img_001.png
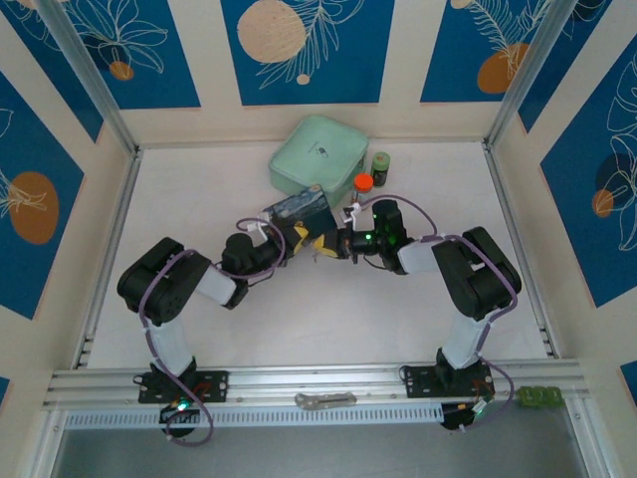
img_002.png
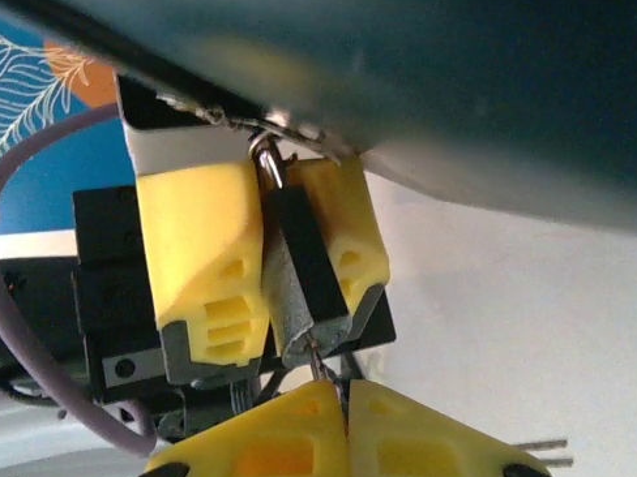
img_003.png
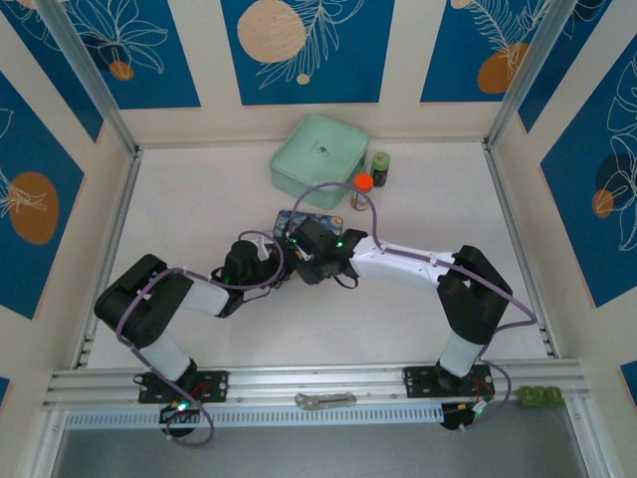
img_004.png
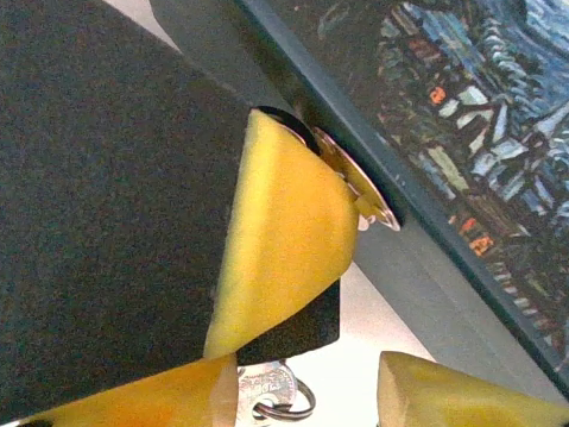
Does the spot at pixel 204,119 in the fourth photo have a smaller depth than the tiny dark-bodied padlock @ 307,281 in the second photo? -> Yes.
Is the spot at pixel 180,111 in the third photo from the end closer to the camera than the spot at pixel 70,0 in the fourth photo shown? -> No.
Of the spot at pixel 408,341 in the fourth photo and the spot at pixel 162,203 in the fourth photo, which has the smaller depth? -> The spot at pixel 162,203 in the fourth photo.
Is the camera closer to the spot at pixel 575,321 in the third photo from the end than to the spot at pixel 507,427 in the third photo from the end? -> Yes.
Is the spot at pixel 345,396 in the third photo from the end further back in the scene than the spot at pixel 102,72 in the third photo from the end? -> No.
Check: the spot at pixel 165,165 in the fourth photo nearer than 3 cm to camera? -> No.
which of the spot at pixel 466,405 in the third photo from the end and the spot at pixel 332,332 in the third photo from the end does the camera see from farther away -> The spot at pixel 466,405 in the third photo from the end.
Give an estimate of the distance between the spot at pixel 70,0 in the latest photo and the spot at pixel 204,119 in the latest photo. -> 2.0 cm.
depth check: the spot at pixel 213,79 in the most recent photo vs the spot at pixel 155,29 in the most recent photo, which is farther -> The spot at pixel 155,29 in the most recent photo.
